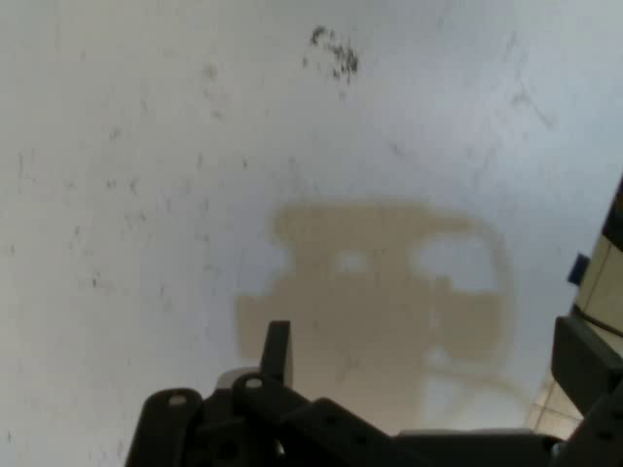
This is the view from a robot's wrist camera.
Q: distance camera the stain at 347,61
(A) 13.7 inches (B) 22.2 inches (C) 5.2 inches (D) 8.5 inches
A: A
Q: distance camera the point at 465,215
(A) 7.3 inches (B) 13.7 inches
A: B
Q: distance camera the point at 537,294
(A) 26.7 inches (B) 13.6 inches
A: B
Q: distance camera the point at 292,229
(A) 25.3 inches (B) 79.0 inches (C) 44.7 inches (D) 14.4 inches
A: D
